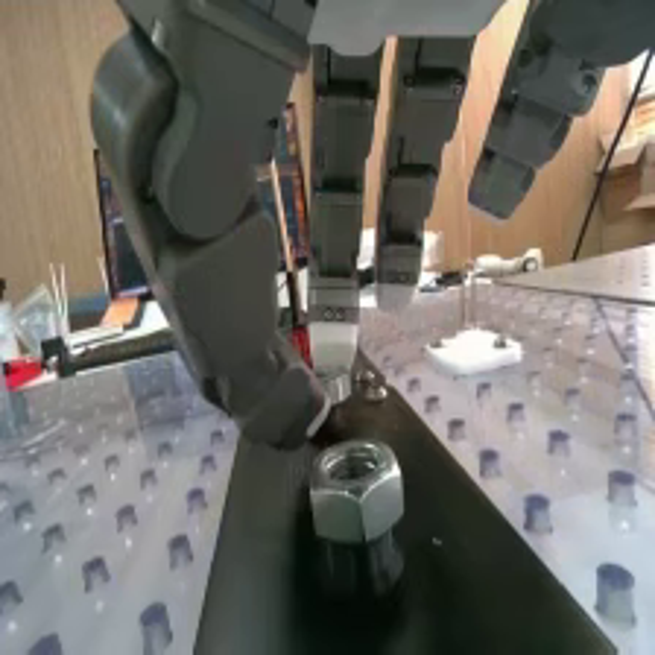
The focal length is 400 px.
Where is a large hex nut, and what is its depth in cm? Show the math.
Location: (355, 486)
Endpoints: (311, 492), (402, 492)
Size in pixels = 402 - 311 = 91 px
Physical size ~ 1.8 cm
Distance = focal length * physical size / size in pixels = 400 * 1.8 / 91 = 7.9 cm
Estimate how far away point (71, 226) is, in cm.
250.7
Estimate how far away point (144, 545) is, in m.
0.12
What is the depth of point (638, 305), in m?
0.25
